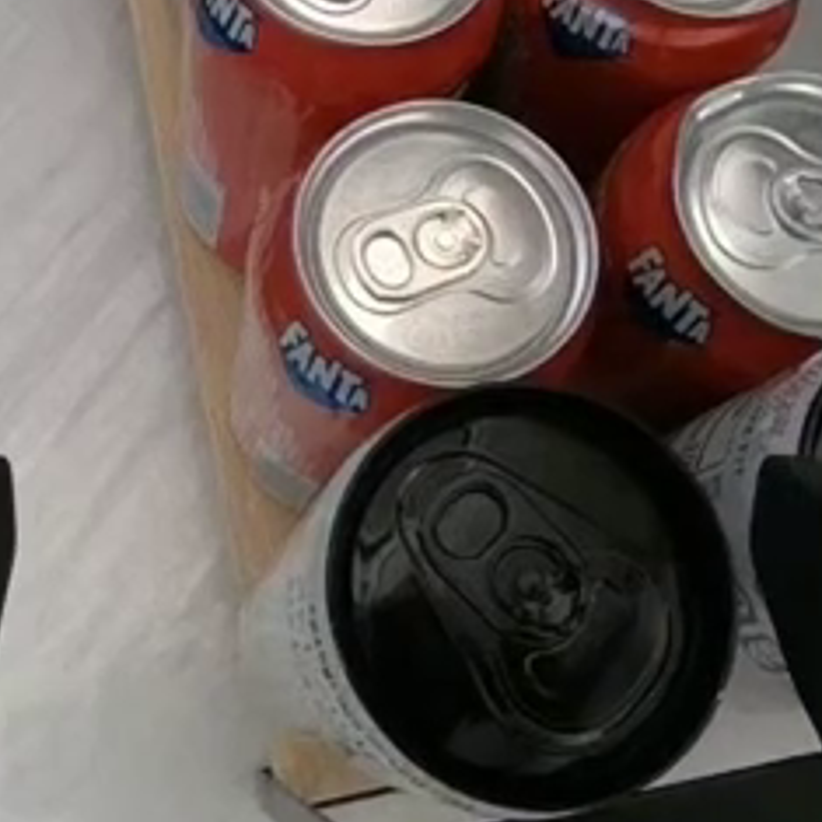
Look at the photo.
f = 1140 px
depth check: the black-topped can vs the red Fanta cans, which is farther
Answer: red Fanta cans
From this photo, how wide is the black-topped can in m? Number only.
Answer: 0.054
